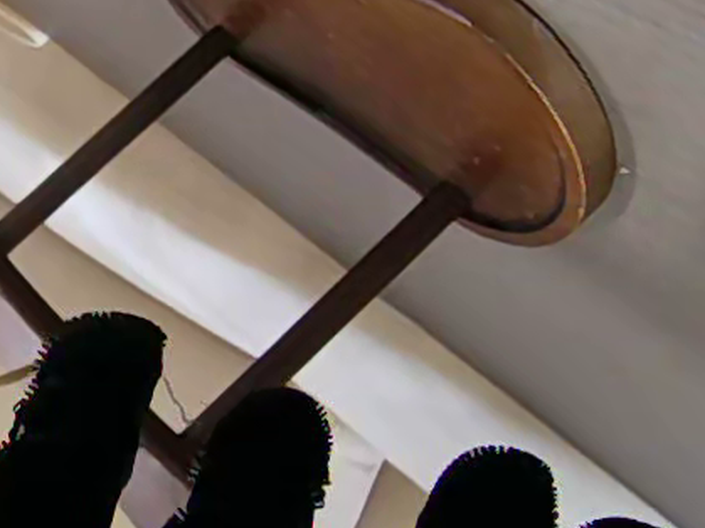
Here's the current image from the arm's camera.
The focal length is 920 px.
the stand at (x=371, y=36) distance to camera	33.1 cm
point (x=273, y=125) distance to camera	48.8 cm
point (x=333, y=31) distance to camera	34.9 cm
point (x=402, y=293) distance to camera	54.8 cm
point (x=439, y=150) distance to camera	36.6 cm
